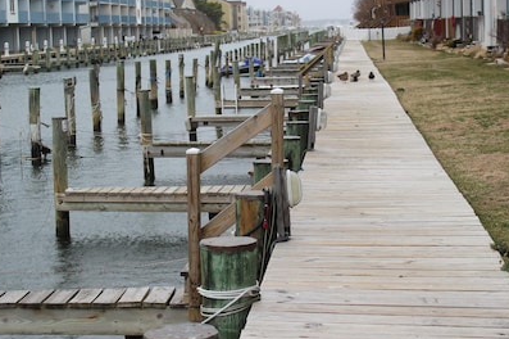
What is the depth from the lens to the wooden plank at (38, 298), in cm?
905.5
